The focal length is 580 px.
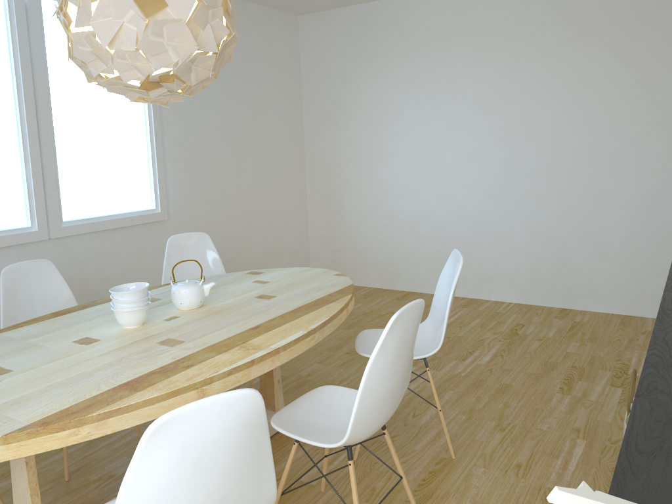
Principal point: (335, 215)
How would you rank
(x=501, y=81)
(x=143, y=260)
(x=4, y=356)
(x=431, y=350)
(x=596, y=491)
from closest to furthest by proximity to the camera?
(x=596, y=491) → (x=4, y=356) → (x=431, y=350) → (x=143, y=260) → (x=501, y=81)

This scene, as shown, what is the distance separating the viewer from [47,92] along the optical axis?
357cm

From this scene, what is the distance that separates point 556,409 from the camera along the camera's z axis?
9.88 feet

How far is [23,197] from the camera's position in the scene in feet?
11.6

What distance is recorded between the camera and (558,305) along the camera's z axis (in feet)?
15.7

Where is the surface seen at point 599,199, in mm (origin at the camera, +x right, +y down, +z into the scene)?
(2052, -121, 4524)

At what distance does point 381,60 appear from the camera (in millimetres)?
5371

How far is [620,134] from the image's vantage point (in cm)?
439

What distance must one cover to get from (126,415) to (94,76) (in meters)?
1.16

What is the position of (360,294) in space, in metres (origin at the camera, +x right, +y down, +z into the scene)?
(0.23, 0.75, 5.48)

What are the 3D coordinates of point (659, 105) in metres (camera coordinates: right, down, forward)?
(2.35, -0.80, 4.23)

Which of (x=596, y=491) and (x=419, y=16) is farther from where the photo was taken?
(x=419, y=16)

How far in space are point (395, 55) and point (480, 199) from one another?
1.52 m

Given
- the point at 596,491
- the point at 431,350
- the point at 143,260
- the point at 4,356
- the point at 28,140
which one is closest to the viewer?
the point at 596,491

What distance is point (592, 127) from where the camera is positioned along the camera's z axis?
4483mm

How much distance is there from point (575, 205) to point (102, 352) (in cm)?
381

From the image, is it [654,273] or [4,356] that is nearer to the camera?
[4,356]

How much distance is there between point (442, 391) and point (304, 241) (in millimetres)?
2958

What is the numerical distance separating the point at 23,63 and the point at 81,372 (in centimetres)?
237

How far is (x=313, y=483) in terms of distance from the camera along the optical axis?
7.99 ft

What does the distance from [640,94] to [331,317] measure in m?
3.26

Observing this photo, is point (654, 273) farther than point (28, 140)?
Yes

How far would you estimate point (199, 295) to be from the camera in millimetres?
2498
